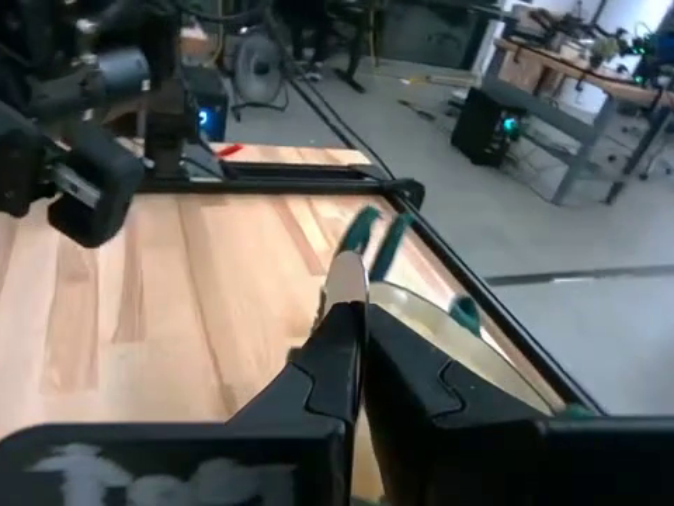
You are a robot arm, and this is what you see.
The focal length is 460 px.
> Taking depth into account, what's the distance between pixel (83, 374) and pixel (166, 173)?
About 0.34 m.
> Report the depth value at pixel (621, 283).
About 2.51 m.
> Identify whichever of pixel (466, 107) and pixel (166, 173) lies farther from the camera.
Pixel (466, 107).
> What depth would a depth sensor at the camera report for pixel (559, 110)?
About 3.19 m.
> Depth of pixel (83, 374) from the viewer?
About 0.38 m.
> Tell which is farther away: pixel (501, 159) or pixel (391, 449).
Pixel (501, 159).
